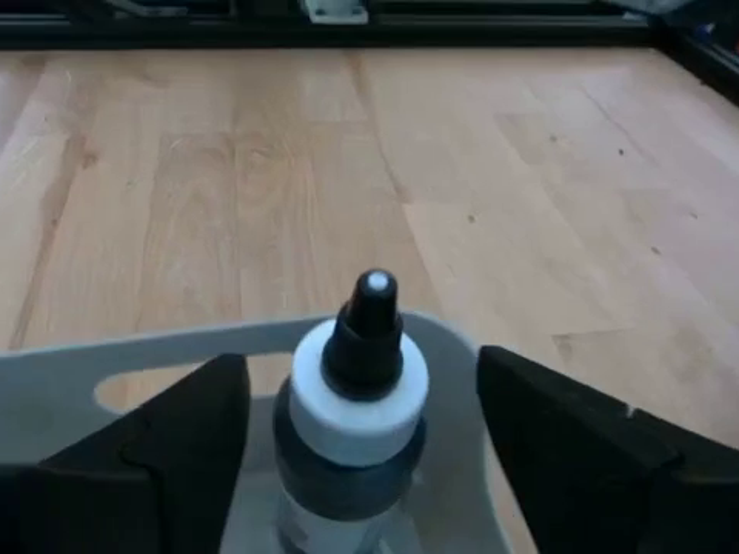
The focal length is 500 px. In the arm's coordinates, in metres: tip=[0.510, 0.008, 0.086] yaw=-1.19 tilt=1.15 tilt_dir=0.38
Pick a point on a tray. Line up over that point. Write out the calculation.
Tray: pixel (25, 403)
Where the gripper would land: (366, 365)
Offset right in the image ~ -0.084 m
Offset up in the image ~ 0.001 m
Image right, in the arm's axes = (cos(yaw), sin(yaw)) = (cos(-1.19), sin(-1.19)) = (0.372, -0.928)
Image up, in the arm's axes = (-sin(yaw), cos(yaw)) = (0.928, 0.372)
Move = offset right * image right + offset up * image up = -0.084 * (0.372, -0.928) + 0.001 * (0.928, 0.372) = (-0.030, 0.078) m
New position = tip + move = (0.510, 0.008) + (-0.030, 0.078) = (0.480, 0.086) m
Length of the move = sqrt((-0.030)**2 + 0.078**2) = 0.084 m
Lined up already (within 0.02 m)? 0.084 >= 0.02, so no
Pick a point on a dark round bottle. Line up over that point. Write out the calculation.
Dark round bottle: pixel (347, 414)
Where the gripper would land: (366, 365)
Offset right in the image ~ -0.005 m
Offset up in the image ~ -0.016 m
Image right, in the arm's axes = (cos(yaw), sin(yaw)) = (cos(-1.19), sin(-1.19)) = (0.372, -0.928)
Image up, in the arm's axes = (-sin(yaw), cos(yaw)) = (0.928, 0.372)
Move = offset right * image right + offset up * image up = -0.005 * (0.372, -0.928) + (-0.016) * (0.928, 0.372) = (-0.017, -0.001) m
New position = tip + move = (0.510, 0.008) + (-0.017, -0.001) = (0.493, 0.007) m
Length of the move = sqrt((-0.017)**2 + (-0.001)**2) = 0.017 m
Lined up already (within 0.02 m)? 0.017 < 0.02, so yes
